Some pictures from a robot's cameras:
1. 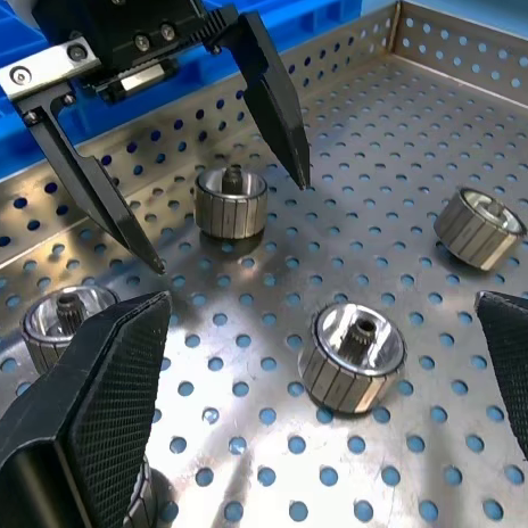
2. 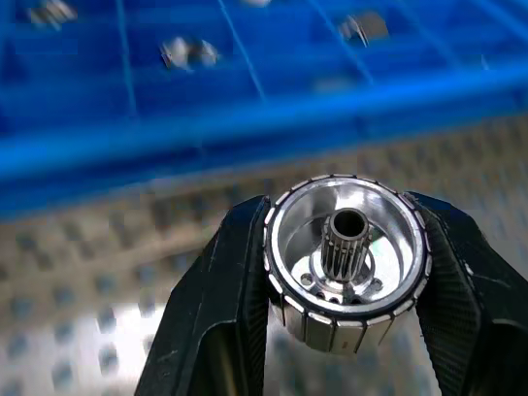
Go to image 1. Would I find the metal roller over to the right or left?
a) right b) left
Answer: a)
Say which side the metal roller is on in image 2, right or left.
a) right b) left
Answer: a)
